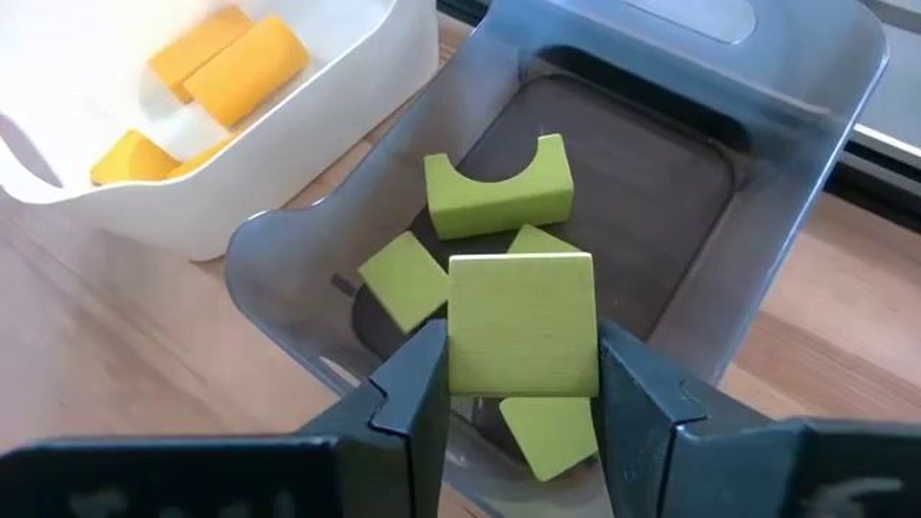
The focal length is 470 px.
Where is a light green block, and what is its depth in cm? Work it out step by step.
Location: (475, 207)
Edge pixels: (427, 199), (570, 175)
Apparent size = sqrt((570 - 427)^2 + (199 - 175)^2) = 145 px
True size: about 5.9 cm
Depth = focal length * true size / apparent size = 470 * 5.9 / 145 = 19.1 cm
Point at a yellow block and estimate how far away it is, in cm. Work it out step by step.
Location: (264, 58)
Edge pixels: (204, 108), (292, 32)
Apparent size = sqrt((292 - 204)^2 + (108 - 32)^2) = 116 px
True size: about 6.1 cm
Depth = focal length * true size / apparent size = 470 * 6.1 / 116 = 24.7 cm
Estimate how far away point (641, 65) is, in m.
0.22
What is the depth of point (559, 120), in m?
0.24
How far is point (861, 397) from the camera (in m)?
0.18
